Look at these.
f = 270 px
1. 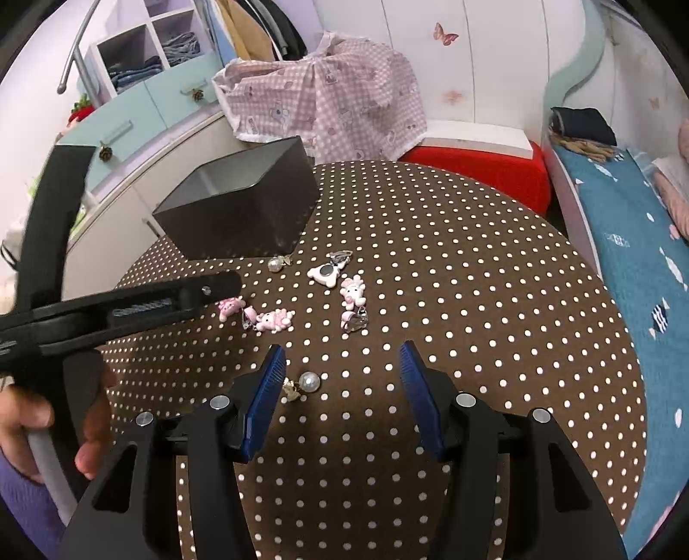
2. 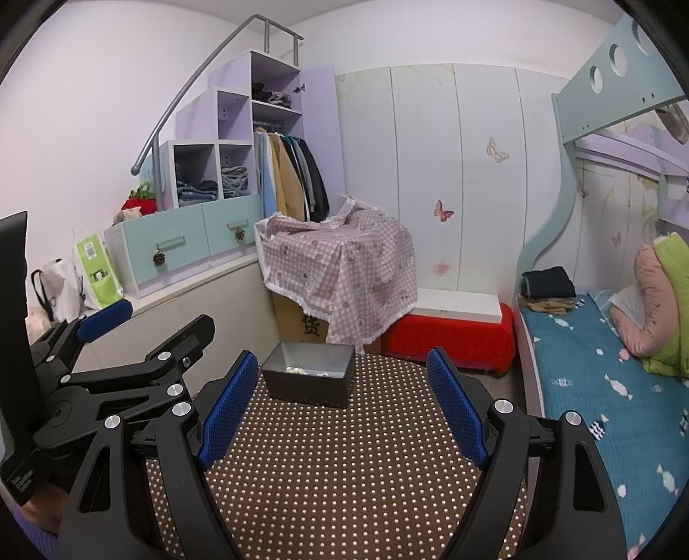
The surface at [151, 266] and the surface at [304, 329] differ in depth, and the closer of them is the surface at [151, 266].
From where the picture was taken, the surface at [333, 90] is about 1391 mm away.
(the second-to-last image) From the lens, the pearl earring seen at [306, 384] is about 139 mm away.
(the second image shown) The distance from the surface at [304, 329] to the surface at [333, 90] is 1490 mm.
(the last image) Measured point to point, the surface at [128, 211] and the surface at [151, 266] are 248 mm apart.
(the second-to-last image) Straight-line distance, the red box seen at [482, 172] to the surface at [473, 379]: 1164 mm.
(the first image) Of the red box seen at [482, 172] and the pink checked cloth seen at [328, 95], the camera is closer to the pink checked cloth.
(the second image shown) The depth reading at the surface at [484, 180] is 1283 mm.
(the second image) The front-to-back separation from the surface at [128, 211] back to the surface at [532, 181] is 386 mm.
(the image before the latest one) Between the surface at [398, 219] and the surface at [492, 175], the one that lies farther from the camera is the surface at [492, 175].
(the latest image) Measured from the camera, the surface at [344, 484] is 269 mm away.
